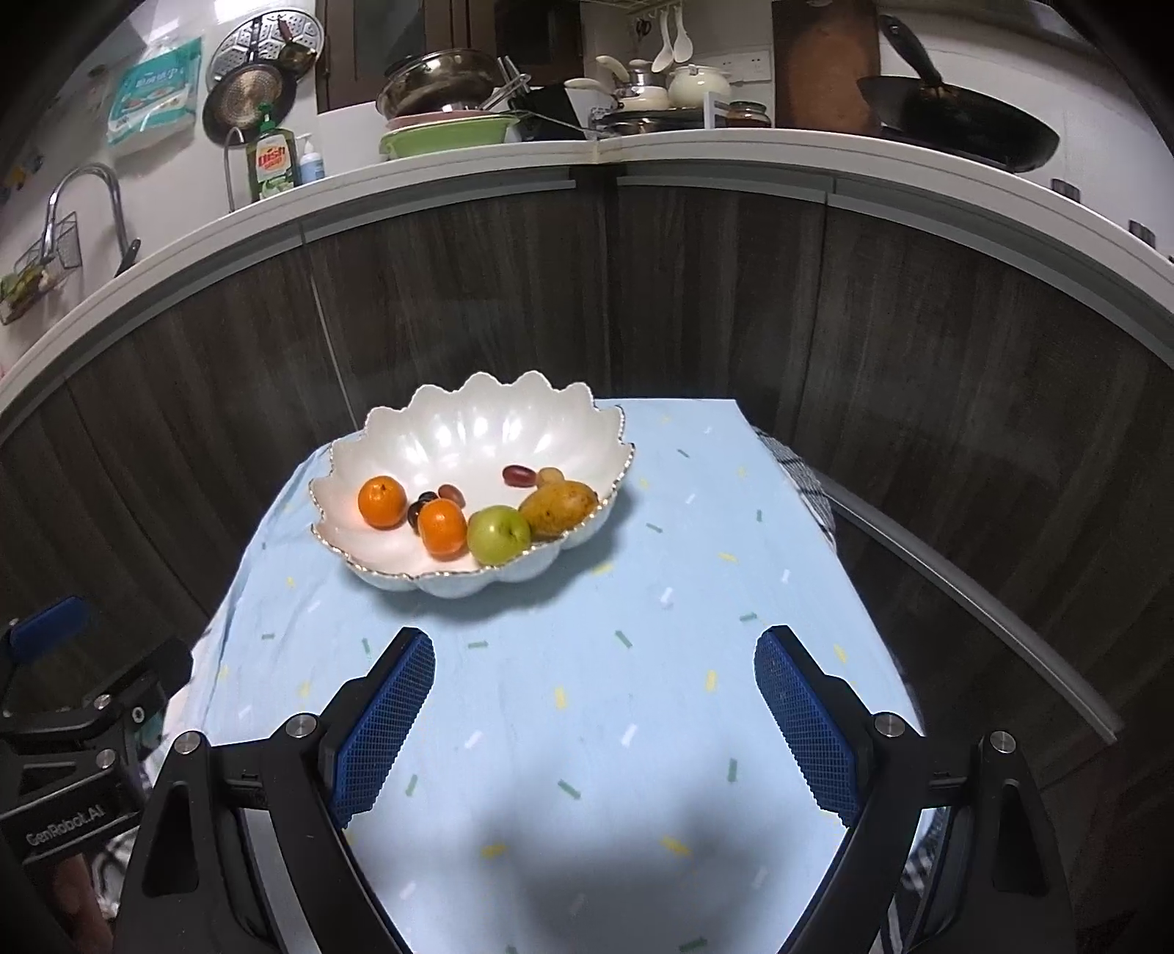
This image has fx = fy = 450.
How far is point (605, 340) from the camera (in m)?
0.74
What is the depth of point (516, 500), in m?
0.40
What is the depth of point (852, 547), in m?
0.48
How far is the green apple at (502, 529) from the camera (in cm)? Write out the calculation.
True size ≈ 4.6 cm
Endpoints: (470, 551), (522, 517)
Size in pixels = sqrt((522 - 470)^2 + (551 - 517)^2) = 62 px
Distance = focal length * true size / size in pixels = 450 * 4.6 / 62 = 33.4 cm
